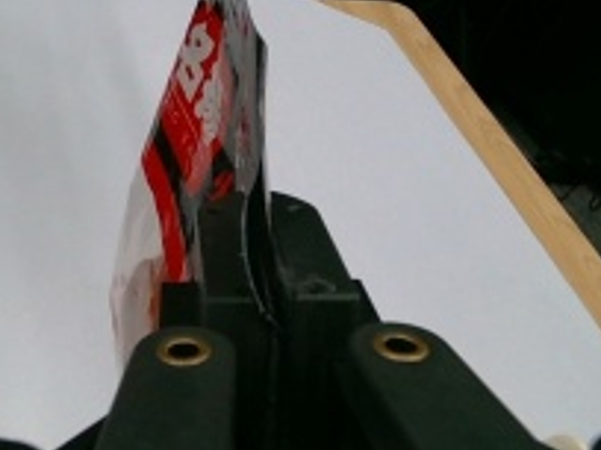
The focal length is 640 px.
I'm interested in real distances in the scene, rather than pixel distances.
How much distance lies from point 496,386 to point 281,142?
0.733 feet

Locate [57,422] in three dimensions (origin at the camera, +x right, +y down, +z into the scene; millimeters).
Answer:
(-121, 98, 307)

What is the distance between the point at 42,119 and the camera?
42.4cm

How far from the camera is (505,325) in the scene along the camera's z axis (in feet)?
1.496

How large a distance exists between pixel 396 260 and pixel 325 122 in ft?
0.449

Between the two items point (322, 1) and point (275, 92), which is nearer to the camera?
point (275, 92)

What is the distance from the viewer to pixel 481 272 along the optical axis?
1.578 feet

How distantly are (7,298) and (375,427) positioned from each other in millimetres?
320

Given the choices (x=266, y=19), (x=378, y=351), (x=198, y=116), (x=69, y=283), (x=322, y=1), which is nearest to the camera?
(x=378, y=351)

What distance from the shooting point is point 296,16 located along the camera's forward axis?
0.615m

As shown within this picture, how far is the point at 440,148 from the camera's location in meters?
0.559

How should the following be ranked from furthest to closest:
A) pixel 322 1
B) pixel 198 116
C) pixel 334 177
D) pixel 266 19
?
pixel 322 1, pixel 266 19, pixel 334 177, pixel 198 116

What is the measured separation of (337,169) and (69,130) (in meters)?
0.202

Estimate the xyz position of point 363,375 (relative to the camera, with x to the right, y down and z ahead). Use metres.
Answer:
(0.006, 0.015, 0.068)

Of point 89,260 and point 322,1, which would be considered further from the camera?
point 322,1

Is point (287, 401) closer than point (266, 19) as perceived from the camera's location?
Yes

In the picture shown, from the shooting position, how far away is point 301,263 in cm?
8.7

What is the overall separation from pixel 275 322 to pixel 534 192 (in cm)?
55.0

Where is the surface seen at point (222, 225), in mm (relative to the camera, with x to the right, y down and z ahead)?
(-12, 0, 96)

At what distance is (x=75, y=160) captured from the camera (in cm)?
41.3

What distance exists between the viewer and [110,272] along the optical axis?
0.370 m

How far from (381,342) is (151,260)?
9.3 cm

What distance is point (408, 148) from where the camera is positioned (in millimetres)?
544
